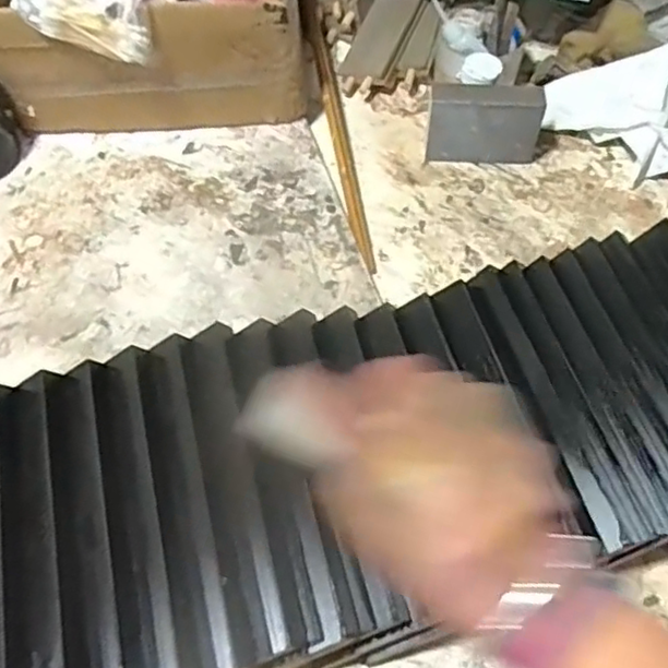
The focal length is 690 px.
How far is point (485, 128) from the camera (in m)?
0.604
